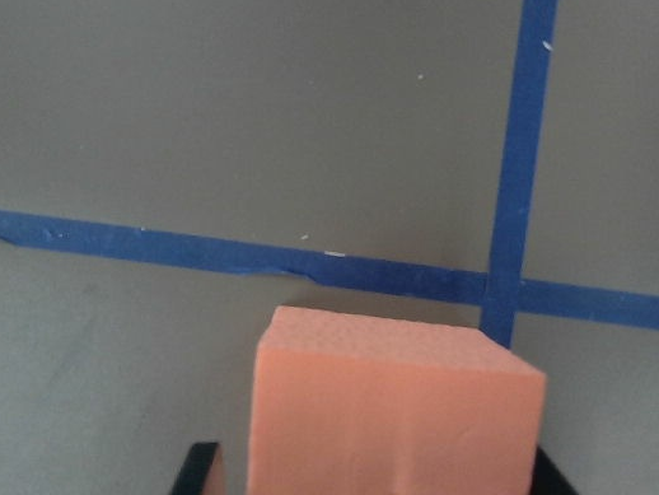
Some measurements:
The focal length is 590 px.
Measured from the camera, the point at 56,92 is 17.0 centimeters away.
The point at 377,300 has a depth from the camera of 17.3 centimeters.
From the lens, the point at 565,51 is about 17.1 centimeters away.
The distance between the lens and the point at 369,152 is 17.1 centimeters.
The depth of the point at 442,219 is 17.2 centimeters.
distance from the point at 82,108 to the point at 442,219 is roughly 10.9 centimeters
